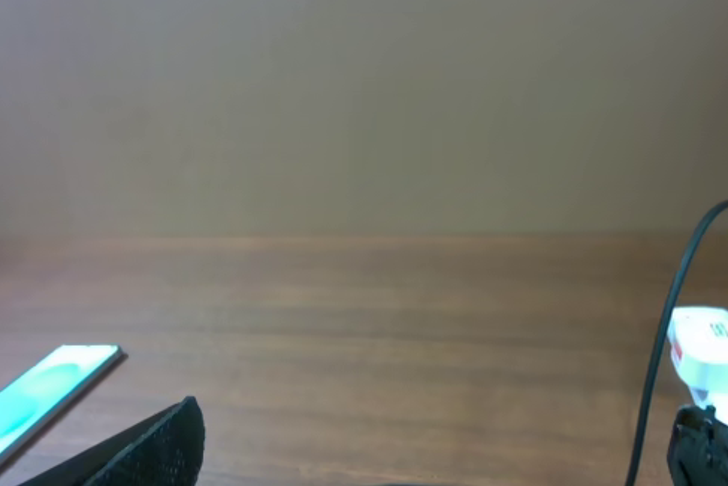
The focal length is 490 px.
Along the gripper's axis, how far is the phone @ [18, 410] ahead of the jaws in cm? Roughly is fine. Leave out the unit. 22
Give the lateral move that would center the gripper on the phone @ [18, 410]. I need it in cm. Roughly is fine. Leave out the unit. Use signs: + is left. 33
